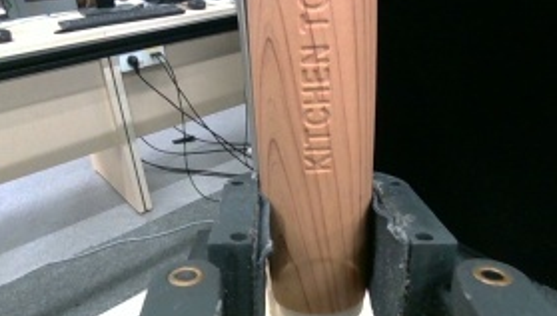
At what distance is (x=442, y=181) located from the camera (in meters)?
0.62

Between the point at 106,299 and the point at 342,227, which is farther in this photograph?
the point at 106,299

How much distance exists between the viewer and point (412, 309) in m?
0.08

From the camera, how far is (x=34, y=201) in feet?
6.47

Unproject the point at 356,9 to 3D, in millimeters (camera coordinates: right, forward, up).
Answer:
(15, 85, 29)

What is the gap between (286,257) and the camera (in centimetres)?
9.4

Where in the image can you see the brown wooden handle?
(314, 125)

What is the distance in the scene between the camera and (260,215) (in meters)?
0.09

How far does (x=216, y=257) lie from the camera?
3.09 inches

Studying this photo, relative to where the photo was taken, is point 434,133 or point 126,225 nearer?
point 434,133

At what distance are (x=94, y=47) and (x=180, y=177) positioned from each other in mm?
1085

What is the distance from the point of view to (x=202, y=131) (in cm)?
237.8

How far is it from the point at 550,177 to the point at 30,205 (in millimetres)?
2039

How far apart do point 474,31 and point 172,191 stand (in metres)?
1.65

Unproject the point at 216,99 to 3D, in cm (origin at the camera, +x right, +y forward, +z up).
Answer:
(-26.2, 184.5, 24.8)

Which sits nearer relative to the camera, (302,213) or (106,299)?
(302,213)

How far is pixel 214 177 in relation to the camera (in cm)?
206.5

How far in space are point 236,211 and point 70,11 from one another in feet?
6.92
